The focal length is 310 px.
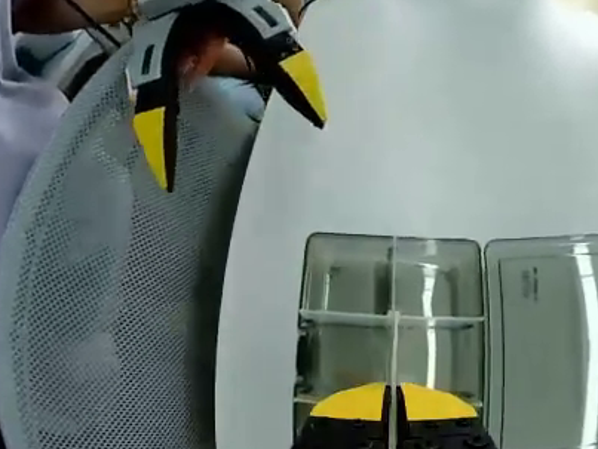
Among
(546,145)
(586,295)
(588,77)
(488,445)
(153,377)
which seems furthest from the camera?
(588,77)

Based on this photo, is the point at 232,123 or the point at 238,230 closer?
the point at 238,230

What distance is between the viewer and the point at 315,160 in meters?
0.289

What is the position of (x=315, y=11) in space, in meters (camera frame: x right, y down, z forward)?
(0.002, -0.340, 0.417)

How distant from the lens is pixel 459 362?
0.541 ft

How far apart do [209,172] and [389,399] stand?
0.254m

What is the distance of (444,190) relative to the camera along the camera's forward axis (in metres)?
0.250

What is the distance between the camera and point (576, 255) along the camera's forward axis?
0.150 meters

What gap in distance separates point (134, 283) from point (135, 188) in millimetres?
74

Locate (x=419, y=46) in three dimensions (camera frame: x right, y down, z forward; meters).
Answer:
(0.140, -0.236, 0.338)

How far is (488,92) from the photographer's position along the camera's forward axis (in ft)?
0.945

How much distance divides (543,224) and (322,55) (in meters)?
0.321

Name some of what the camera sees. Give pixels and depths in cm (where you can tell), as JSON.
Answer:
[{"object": "table", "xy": [508, 105], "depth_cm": 27.6}, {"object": "open compartment box", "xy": [395, 329]}]

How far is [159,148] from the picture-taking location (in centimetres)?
15.5

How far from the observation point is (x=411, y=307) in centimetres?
21.2

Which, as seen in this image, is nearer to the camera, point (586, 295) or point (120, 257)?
point (586, 295)

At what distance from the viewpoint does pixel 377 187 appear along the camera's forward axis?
26.4cm

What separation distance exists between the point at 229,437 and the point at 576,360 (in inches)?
10.41
